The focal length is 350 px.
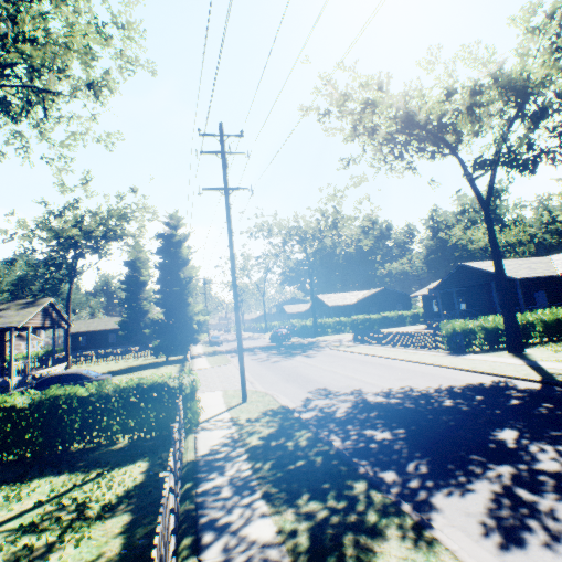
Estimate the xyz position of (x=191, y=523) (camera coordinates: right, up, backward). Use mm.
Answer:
(-1445, -3859, -5821)

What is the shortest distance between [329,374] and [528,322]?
1440cm

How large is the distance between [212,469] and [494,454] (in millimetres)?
5886

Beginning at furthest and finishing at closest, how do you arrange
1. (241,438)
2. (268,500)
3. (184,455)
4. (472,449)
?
1. (241,438)
2. (184,455)
3. (472,449)
4. (268,500)

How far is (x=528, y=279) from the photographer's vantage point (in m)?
35.2

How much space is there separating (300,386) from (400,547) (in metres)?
11.7

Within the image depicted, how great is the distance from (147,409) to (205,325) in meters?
27.1

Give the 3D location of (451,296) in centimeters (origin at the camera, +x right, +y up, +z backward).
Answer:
(2112, -179, -4540)

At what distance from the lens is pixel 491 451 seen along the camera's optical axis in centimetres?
786

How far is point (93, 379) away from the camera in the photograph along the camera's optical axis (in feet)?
58.0

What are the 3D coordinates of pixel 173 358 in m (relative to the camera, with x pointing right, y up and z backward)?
(-12.07, -8.55, -39.56)

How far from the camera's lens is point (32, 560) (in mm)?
5258

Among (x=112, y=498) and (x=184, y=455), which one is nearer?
(x=112, y=498)

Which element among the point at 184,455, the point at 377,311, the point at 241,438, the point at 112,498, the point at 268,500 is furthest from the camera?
the point at 377,311

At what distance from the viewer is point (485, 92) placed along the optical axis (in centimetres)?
2057

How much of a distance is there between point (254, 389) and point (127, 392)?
7613 millimetres

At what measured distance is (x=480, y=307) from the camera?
41074 millimetres

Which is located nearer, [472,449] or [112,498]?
[112,498]

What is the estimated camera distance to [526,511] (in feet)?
18.5

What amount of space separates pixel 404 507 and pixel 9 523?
6976mm

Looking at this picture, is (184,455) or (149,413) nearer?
(184,455)

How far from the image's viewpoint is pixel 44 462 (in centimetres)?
954

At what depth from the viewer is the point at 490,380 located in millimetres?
14416
